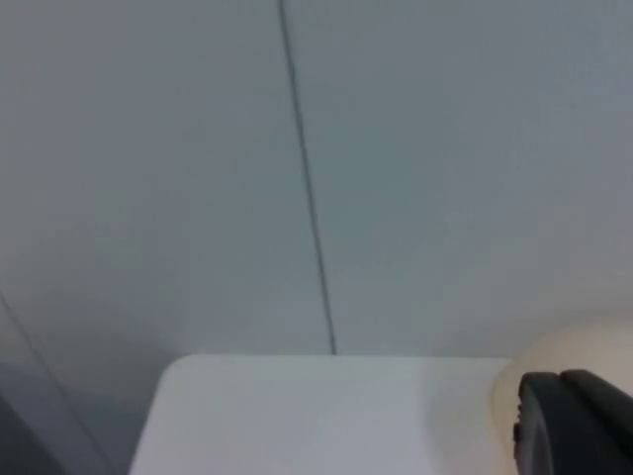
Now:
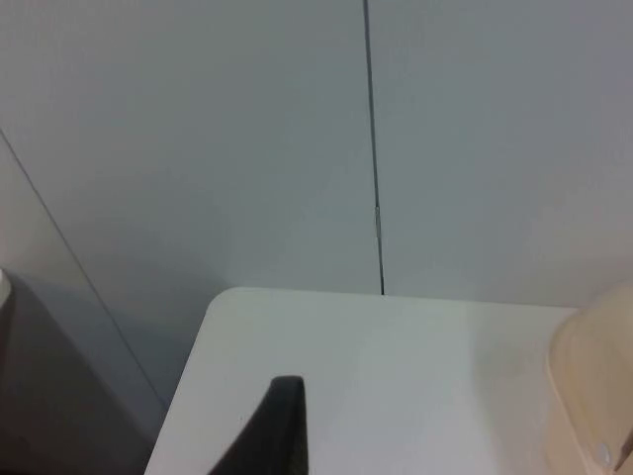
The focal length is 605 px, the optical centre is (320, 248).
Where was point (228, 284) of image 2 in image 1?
[181, 351]
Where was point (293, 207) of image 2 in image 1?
[241, 272]
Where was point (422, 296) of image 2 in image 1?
[371, 352]
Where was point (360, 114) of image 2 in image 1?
[300, 184]
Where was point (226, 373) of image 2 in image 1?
[179, 442]
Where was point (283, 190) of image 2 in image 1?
[231, 257]
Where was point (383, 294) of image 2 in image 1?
[335, 353]
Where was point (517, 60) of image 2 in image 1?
[438, 134]
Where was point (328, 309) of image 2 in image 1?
[281, 370]
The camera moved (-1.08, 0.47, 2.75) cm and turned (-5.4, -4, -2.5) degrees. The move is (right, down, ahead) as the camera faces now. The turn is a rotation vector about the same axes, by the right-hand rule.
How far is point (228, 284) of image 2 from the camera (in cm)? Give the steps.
Same point in image 1: (181, 351)
Lens distortion: small
Without the rotation = (181, 351) rotated by (5.4, 4, 2.5) degrees = (223, 287)
Parallax in x = 223 − 228 = -5 px, too small to triangulate
Depth ≈ 77.5 cm
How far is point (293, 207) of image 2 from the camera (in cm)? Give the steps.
Same point in image 1: (241, 272)
Lens distortion: small
Without the rotation = (241, 272) rotated by (5.4, 4, 2.5) degrees = (284, 212)
Parallax in x = 284 − 293 = -9 px, too small to triangulate
Depth ≈ 65.1 cm
